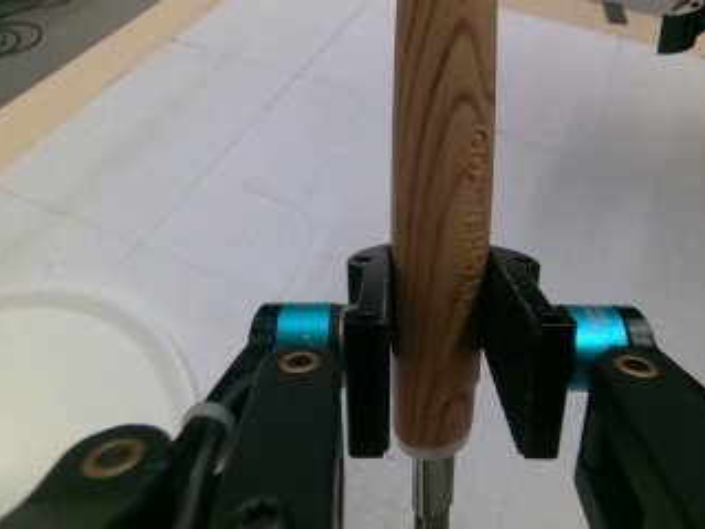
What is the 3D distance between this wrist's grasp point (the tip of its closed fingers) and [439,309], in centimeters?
1.9

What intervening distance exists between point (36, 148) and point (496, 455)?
372mm

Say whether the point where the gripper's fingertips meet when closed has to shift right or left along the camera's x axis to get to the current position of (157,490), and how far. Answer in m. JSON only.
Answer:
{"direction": "left", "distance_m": 0.040}

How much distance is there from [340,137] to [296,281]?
0.437ft

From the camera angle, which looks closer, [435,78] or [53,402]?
[435,78]

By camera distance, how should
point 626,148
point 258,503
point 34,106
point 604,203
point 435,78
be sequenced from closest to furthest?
point 258,503, point 435,78, point 604,203, point 626,148, point 34,106

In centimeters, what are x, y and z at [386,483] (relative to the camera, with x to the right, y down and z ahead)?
(1.6, 10.3, 22.3)

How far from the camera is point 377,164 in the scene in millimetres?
350

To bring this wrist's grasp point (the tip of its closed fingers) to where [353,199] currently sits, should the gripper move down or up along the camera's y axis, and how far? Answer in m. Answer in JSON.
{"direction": "up", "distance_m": 0.052}

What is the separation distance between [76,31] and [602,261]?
1913 millimetres

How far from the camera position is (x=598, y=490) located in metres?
0.067

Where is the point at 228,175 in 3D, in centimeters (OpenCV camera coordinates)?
(-8.7, -6.3, 34.5)

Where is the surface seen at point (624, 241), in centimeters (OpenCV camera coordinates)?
(18.2, -1.6, 30.5)

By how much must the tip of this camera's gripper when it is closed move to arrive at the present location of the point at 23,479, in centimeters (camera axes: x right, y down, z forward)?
(-16.3, 8.7, 10.9)

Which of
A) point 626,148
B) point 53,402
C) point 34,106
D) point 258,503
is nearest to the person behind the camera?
point 258,503

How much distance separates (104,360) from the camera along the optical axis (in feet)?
0.832

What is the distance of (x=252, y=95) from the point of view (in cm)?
40.0

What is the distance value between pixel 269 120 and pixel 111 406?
0.236 meters

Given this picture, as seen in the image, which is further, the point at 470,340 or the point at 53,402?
the point at 53,402

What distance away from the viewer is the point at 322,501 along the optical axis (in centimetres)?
4.7

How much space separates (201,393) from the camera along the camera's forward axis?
0.252 metres

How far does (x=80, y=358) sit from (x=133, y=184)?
13.6cm

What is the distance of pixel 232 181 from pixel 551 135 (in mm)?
248

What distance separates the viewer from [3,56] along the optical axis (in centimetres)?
158.2

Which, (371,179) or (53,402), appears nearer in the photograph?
(53,402)

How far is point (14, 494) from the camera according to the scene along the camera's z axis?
0.715 ft

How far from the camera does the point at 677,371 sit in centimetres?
6.4
